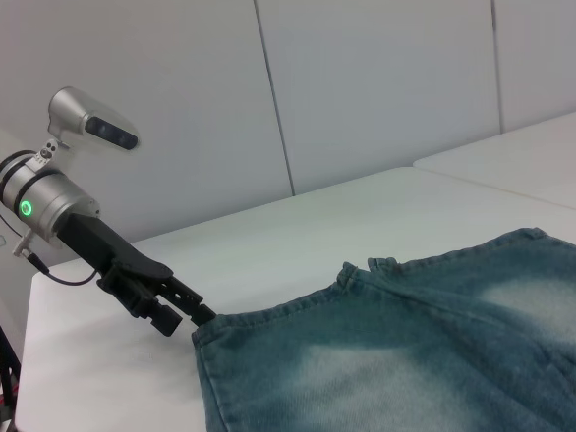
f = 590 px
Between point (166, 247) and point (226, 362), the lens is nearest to point (226, 362).
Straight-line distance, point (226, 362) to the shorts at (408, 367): 15 cm.
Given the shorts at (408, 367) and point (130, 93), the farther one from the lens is point (130, 93).
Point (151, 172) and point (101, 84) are 14 cm apart.
